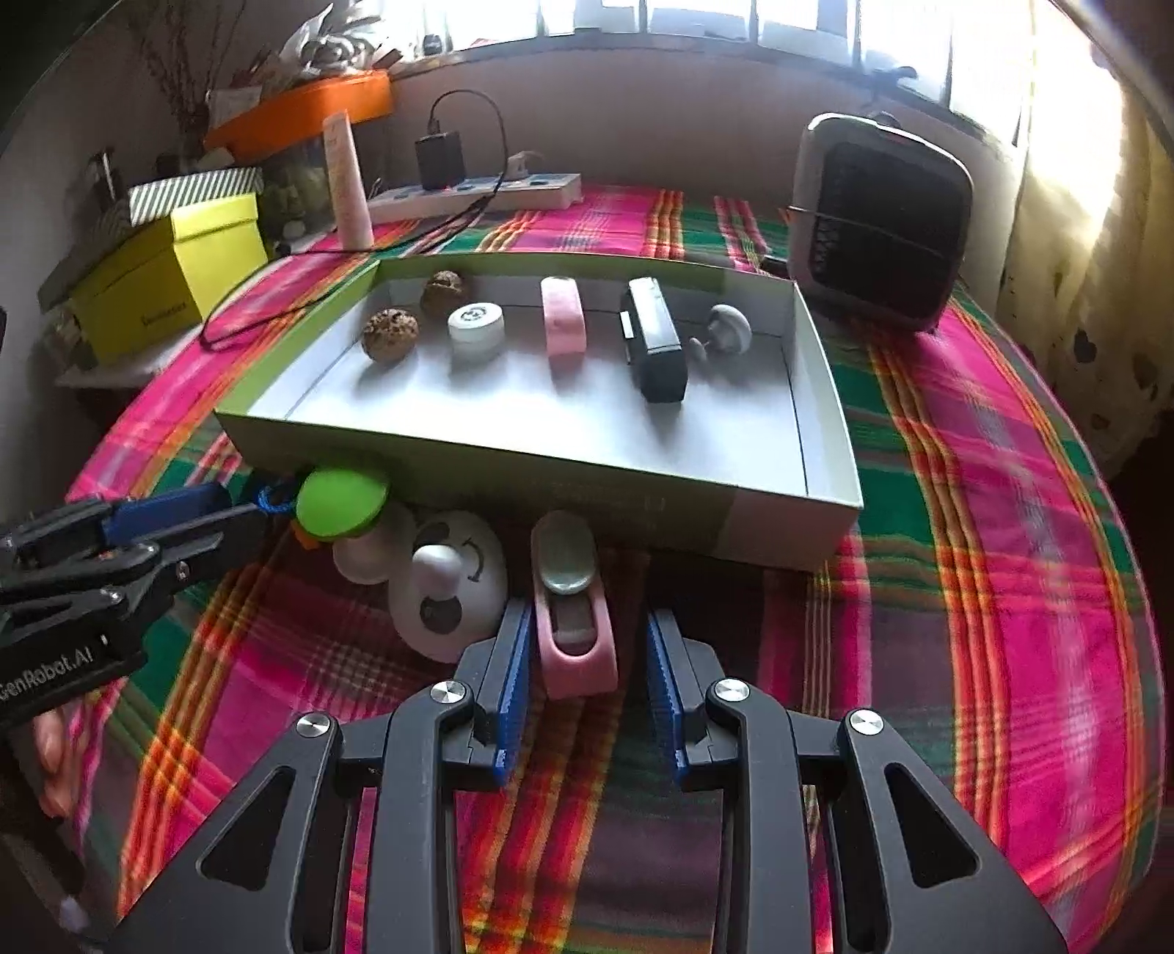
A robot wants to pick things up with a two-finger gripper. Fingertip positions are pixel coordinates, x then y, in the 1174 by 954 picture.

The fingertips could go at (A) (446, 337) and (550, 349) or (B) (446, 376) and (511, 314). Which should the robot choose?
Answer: B

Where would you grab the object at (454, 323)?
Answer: [[433, 353], [526, 332]]

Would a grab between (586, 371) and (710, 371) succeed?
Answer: Yes

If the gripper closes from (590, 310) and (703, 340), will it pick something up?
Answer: No

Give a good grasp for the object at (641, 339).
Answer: [[598, 354], [688, 350]]

